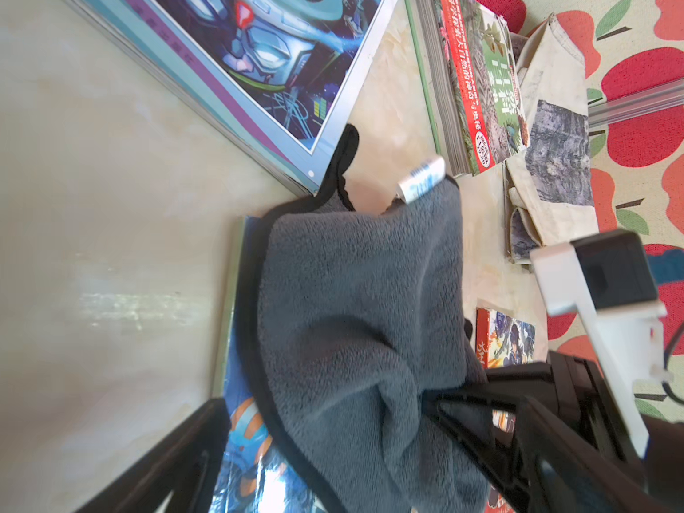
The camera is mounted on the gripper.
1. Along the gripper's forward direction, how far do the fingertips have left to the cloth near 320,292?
54 mm
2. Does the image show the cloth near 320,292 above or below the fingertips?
Above
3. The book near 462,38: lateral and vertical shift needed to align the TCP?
92 mm right, 124 mm up
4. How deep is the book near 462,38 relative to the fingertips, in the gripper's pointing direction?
298 mm
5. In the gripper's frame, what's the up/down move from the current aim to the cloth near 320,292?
5 mm up
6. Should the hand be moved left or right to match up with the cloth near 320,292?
Left
